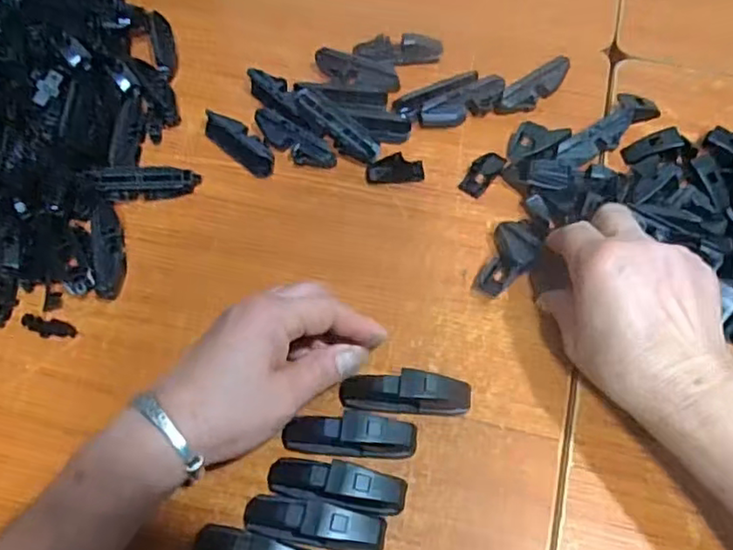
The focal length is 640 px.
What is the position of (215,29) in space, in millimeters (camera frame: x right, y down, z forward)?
(-136, -222, 584)

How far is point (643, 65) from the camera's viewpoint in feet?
1.73

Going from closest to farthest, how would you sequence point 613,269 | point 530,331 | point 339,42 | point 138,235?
point 613,269 < point 530,331 < point 138,235 < point 339,42

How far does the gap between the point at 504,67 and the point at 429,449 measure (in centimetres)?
33.5

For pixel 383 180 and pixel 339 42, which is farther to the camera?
pixel 339 42

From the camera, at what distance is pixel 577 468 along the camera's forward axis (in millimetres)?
359

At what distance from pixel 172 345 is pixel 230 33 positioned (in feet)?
1.01

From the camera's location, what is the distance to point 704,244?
39.6 centimetres

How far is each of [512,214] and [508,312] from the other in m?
0.08

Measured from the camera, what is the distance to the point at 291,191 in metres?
0.48

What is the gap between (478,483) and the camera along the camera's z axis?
0.36 m

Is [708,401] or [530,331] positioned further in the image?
[530,331]

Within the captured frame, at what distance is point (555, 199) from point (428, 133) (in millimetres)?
114

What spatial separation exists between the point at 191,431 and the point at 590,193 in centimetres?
30.4

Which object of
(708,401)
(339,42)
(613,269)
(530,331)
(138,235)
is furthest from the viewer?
(339,42)

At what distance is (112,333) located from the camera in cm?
42.7

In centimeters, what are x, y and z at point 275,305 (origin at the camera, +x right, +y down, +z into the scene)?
(-4.8, 1.6, 34.2)

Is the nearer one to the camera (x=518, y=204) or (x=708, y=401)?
(x=708, y=401)

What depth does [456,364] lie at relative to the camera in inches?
15.64

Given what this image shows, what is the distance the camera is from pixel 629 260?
32.1 centimetres

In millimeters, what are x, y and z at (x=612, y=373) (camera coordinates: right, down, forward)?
(123, 49, 314)

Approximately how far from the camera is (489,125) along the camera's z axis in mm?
497

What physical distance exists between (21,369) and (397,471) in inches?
9.70
